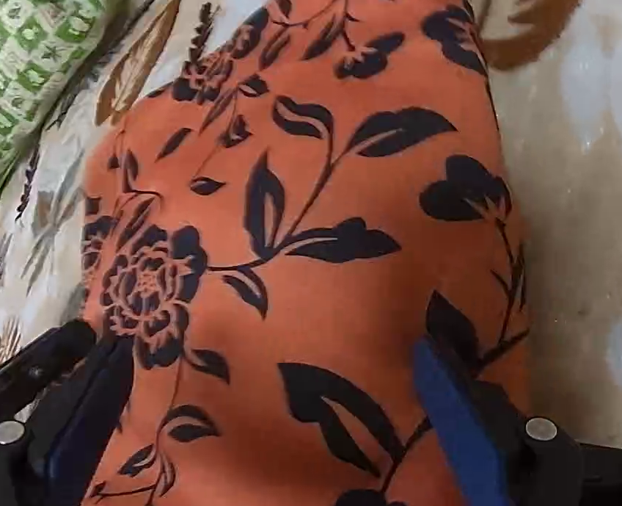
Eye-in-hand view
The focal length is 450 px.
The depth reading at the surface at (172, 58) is 36.0 centimeters.
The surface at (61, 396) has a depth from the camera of 8.1 centimeters.
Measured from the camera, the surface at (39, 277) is 41.6 centimeters away.
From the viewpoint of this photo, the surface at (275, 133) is 16.8 centimeters away.
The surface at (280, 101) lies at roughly 17.3 centimeters from the camera.
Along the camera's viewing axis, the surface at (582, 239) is 13.1 centimeters out.
